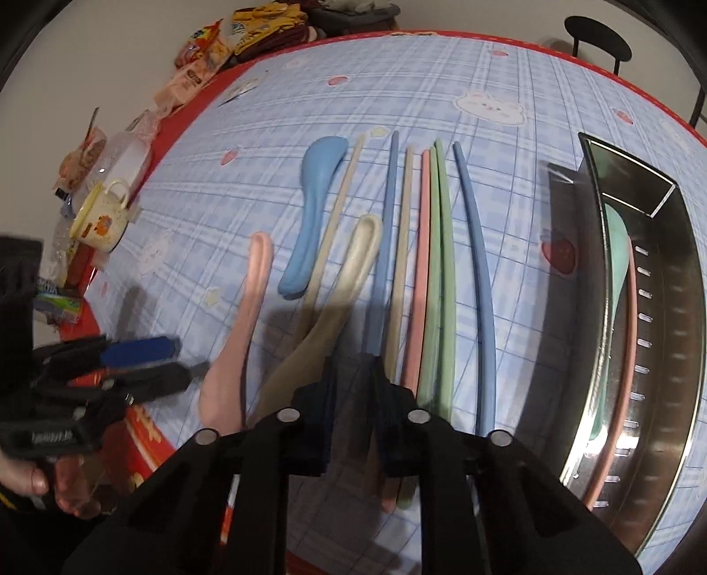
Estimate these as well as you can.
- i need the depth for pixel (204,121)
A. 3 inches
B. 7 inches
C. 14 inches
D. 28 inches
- C
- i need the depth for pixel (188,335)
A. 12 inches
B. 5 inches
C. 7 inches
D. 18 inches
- C
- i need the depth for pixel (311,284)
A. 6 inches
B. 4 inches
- A
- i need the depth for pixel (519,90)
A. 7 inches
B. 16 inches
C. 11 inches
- A
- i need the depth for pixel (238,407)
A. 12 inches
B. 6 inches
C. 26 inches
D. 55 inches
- B
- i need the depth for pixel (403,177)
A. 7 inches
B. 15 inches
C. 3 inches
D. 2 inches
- A
